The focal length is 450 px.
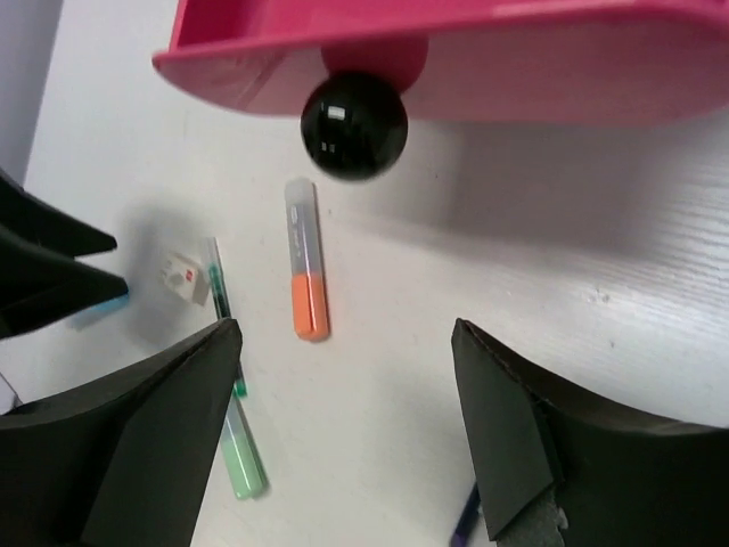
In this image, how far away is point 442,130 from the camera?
0.922ft

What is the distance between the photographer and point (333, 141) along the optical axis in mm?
123

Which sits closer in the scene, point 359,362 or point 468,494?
point 468,494

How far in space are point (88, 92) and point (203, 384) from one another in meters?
0.605

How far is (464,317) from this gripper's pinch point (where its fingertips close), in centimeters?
13.0

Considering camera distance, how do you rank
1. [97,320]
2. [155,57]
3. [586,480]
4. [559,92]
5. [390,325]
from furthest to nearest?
[97,320]
[390,325]
[155,57]
[559,92]
[586,480]

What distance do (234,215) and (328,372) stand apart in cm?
16.4

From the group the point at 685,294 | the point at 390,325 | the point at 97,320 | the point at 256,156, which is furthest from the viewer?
the point at 97,320

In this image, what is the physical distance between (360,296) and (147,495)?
223 mm

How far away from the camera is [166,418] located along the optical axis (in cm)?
9.5

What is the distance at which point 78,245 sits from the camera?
1.286ft

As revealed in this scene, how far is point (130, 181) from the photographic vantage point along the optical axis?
19.05 inches

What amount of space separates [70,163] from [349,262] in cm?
47.4

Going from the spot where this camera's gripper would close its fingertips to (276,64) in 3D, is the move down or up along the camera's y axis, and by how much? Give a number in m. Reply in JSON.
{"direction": "up", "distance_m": 0.080}

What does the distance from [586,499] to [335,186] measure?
28.5cm

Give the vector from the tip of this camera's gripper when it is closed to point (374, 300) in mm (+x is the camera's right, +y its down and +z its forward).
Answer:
(12, -3, 149)

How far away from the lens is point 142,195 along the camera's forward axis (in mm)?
467

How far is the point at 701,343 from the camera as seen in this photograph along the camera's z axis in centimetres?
20.0

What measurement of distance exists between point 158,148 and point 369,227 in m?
0.283

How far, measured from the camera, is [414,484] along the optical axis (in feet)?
0.885

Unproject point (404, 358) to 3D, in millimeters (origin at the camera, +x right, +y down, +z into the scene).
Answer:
(25, 49, 281)

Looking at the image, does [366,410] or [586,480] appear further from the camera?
[366,410]

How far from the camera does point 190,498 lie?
10.9cm

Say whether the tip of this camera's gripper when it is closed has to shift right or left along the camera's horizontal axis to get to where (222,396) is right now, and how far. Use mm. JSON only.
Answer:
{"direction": "left", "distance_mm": 36}

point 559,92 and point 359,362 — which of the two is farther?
point 359,362

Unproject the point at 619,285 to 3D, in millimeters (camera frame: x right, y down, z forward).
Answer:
(126, 3, 220)

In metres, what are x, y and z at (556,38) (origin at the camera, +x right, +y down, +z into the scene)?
(0.037, -0.047, 0.085)
